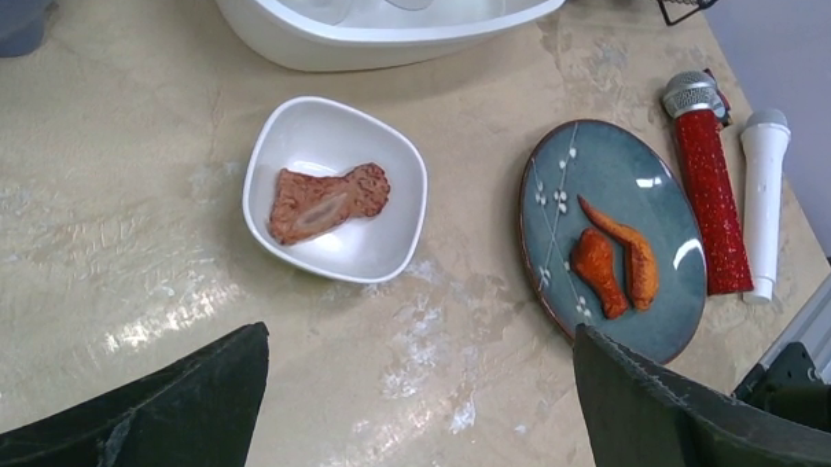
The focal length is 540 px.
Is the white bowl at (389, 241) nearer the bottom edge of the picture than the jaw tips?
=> No.
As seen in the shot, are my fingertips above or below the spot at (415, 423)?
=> In the shot, the fingertips are above the spot at (415, 423).
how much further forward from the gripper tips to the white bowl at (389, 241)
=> 14.9 cm along the approach axis.
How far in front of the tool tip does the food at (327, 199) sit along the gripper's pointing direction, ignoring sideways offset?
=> About 15.7 cm along the axis.
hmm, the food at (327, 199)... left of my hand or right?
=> From what I can see, left.
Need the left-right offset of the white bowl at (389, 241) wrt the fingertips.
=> Roughly 2.8 cm left for the white bowl at (389, 241).
